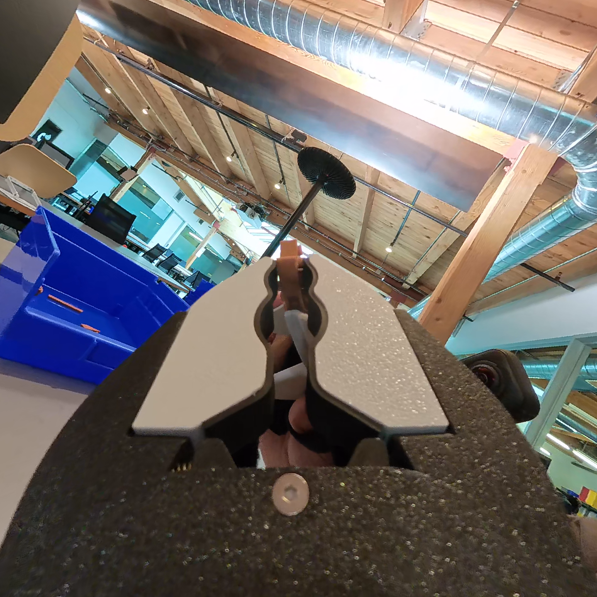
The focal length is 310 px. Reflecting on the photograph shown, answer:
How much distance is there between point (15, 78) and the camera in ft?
1.319

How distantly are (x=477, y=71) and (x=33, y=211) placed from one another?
2.476m

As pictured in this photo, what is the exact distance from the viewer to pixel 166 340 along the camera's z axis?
8.5 centimetres

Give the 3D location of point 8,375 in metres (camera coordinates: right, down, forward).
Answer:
(-0.235, 0.062, 0.252)

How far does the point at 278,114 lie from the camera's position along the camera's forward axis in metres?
2.462

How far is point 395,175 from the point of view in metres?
2.264

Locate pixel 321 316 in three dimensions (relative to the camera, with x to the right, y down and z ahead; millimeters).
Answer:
(7, 5, 96)

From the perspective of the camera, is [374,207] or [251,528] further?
[374,207]

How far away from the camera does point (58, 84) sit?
0.454 meters

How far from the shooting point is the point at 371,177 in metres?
3.878

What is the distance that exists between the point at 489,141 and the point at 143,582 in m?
2.694

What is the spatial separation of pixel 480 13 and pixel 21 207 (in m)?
2.988

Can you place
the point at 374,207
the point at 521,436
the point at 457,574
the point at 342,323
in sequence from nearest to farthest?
the point at 457,574 → the point at 521,436 → the point at 342,323 → the point at 374,207

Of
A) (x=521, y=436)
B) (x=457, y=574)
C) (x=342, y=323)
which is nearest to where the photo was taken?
(x=457, y=574)

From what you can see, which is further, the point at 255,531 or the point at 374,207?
the point at 374,207

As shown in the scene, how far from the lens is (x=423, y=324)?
5.906 feet

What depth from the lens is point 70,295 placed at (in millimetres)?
504

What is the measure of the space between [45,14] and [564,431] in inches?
240.50

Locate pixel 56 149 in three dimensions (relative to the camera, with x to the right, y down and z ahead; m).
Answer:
(-1.750, -1.088, 2.172)

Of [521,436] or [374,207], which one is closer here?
[521,436]

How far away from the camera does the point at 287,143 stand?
12.766 feet

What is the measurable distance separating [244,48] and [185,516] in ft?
11.349

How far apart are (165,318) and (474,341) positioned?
504.7 cm
